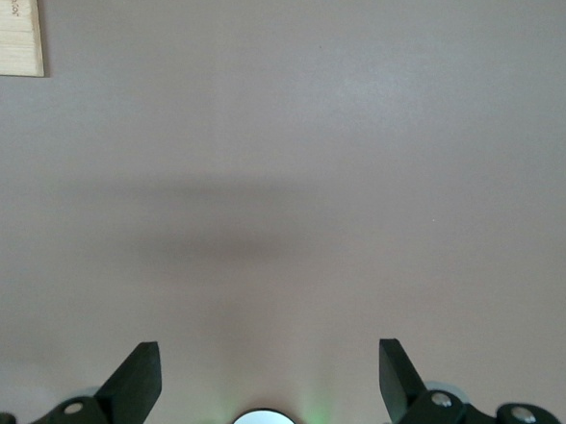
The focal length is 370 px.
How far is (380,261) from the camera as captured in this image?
0.636 m

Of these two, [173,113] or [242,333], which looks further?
[242,333]

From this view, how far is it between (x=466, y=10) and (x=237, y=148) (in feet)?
1.340

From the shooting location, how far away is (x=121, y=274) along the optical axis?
673mm

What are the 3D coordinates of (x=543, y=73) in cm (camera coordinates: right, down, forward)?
(40.1, -21.4, 55.5)

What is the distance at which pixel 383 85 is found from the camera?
22.65 inches

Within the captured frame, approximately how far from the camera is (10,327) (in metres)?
0.711

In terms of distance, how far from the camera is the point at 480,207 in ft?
1.984

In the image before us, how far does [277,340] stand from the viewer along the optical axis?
68.1 centimetres

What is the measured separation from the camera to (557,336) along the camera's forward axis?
64.3 centimetres

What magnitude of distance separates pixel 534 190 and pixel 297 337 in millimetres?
475

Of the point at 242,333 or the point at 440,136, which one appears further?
the point at 242,333

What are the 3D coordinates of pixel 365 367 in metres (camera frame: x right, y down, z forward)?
(0.152, 0.288, 0.681)

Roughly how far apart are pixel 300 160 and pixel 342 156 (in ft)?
0.222

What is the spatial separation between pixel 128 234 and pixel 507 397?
2.471ft

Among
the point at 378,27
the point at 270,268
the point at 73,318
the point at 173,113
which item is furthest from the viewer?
the point at 73,318

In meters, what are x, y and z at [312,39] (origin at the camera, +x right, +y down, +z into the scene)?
(0.045, -0.265, 0.569)

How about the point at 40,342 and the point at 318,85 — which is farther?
the point at 40,342

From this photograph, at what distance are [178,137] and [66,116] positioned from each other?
0.188m

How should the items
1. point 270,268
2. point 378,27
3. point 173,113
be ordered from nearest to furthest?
1. point 378,27
2. point 173,113
3. point 270,268

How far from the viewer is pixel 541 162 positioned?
583mm

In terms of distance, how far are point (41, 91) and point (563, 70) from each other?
2.711ft

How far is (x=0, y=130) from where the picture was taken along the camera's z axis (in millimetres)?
632
